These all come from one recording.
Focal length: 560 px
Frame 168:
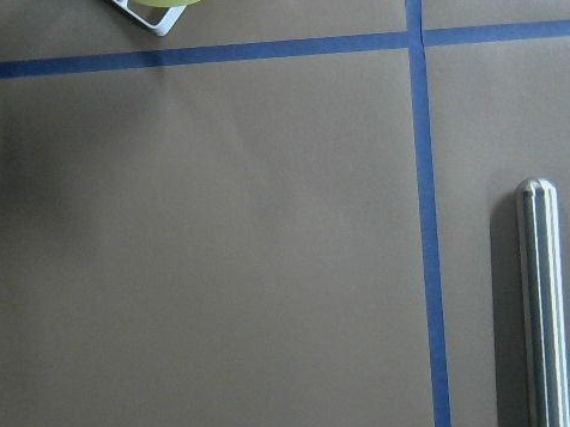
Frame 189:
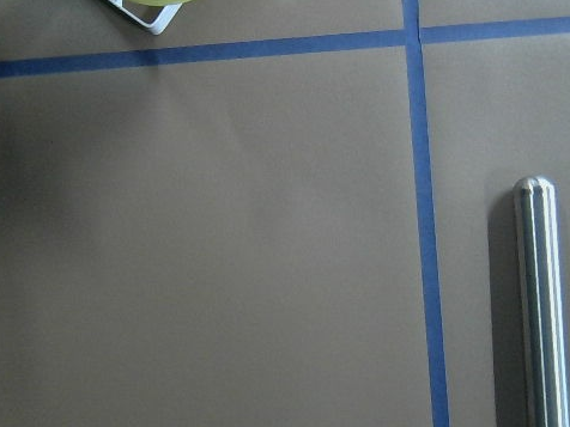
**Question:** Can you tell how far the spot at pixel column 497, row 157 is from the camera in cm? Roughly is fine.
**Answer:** 33 centimeters

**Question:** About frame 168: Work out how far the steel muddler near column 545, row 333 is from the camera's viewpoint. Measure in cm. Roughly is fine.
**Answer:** 31 centimeters

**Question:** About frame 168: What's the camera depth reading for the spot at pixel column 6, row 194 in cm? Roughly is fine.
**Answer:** 35 centimeters

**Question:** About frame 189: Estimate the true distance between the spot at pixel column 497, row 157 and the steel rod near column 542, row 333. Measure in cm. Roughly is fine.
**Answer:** 11 centimeters

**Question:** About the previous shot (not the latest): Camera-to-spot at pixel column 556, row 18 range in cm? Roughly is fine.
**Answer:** 33 centimeters

